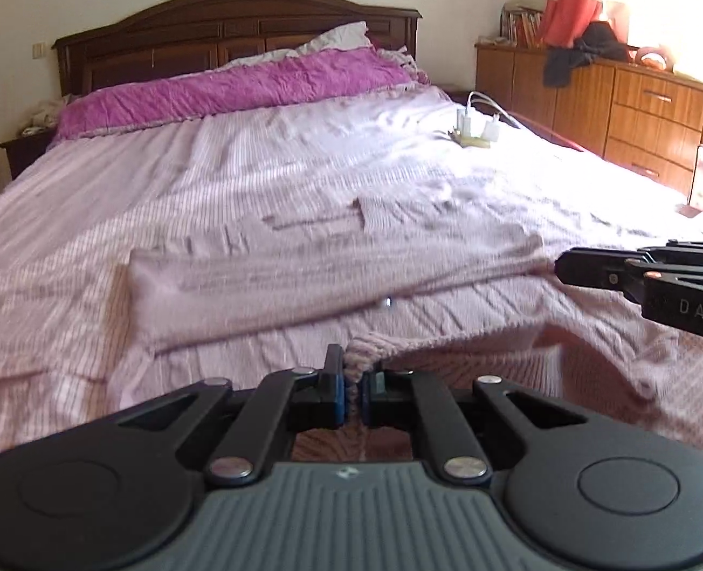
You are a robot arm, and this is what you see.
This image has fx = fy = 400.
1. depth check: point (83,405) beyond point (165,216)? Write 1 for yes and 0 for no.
0
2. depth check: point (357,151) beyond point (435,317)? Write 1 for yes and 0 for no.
1
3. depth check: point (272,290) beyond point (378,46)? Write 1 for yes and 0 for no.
0
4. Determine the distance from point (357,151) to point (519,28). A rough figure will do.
approx. 2206 mm
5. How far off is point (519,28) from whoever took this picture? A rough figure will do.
approx. 2114 mm
